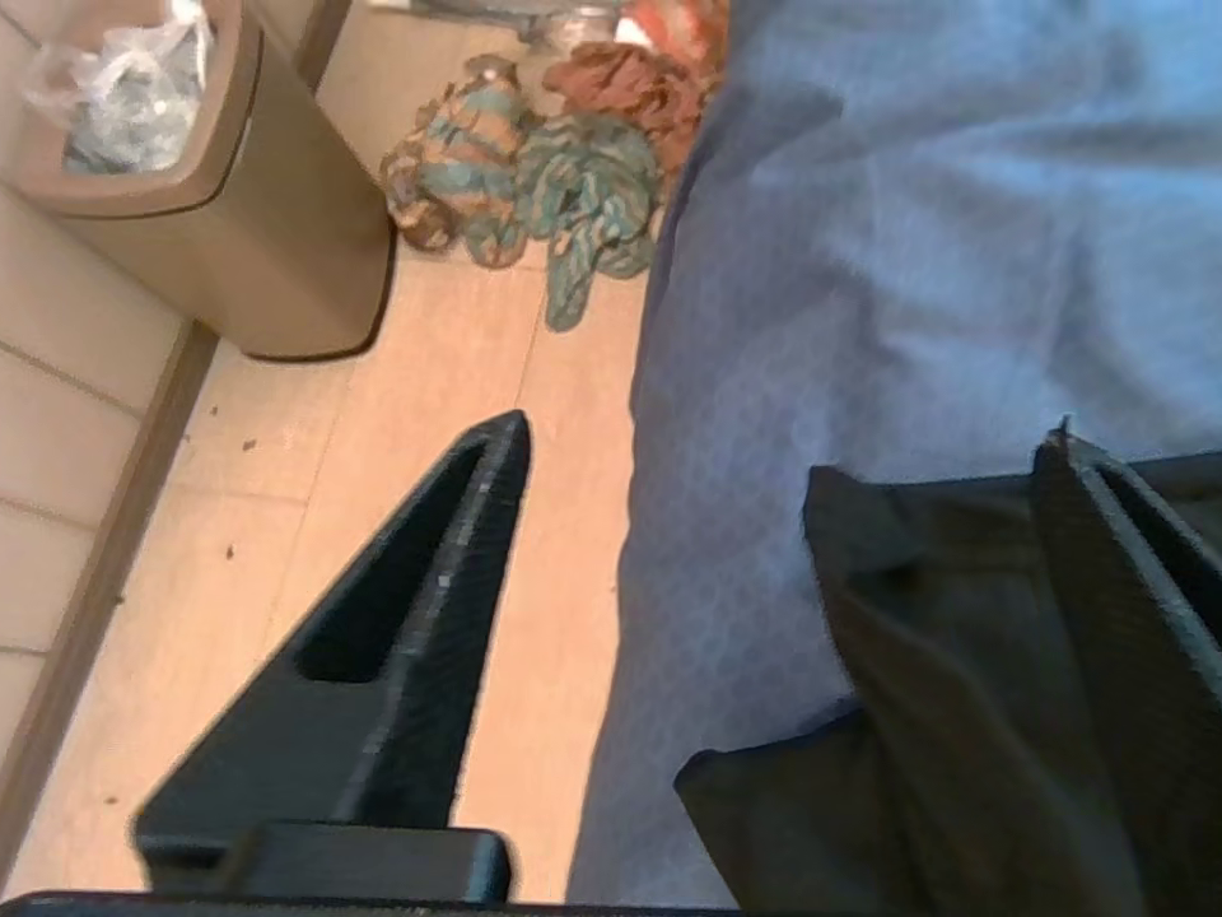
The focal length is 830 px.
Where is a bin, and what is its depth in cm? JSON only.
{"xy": [219, 217], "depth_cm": 72.9}
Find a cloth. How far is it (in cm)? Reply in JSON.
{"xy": [942, 662], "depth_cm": 18.5}
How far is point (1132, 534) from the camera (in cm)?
9.8
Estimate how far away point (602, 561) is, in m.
0.835
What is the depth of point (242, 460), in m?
0.919
